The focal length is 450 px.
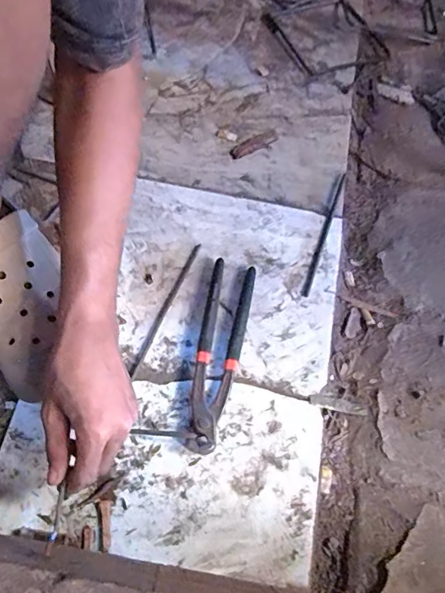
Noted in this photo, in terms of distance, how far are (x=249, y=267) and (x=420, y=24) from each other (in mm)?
604

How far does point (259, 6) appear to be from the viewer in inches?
32.99

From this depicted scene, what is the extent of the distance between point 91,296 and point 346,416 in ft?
0.966

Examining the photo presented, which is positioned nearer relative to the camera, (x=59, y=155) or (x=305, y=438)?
(x=59, y=155)

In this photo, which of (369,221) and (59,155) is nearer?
(59,155)

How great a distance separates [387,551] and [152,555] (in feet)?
0.718

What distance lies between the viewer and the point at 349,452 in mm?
467

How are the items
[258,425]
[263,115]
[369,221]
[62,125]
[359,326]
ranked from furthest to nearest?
1. [263,115]
2. [369,221]
3. [359,326]
4. [258,425]
5. [62,125]

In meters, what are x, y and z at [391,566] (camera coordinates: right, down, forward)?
(0.154, 0.248, 0.404)

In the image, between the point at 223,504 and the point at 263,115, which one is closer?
the point at 223,504

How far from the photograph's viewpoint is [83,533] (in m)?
0.373

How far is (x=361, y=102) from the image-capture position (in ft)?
2.548

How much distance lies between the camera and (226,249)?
56.9 centimetres

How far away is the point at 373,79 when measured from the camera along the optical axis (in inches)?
31.17

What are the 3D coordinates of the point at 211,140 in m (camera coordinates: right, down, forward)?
(-0.019, -0.209, 0.672)

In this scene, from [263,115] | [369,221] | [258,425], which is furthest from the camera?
[263,115]

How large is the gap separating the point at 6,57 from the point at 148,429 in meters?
0.331

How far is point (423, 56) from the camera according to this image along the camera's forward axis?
0.852 m

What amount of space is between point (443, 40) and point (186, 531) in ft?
2.818

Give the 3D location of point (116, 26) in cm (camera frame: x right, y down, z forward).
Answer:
(-7.2, -17.4, 32.3)

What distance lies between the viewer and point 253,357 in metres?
0.500

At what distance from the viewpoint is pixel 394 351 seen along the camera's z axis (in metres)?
0.532

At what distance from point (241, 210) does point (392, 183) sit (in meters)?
0.227
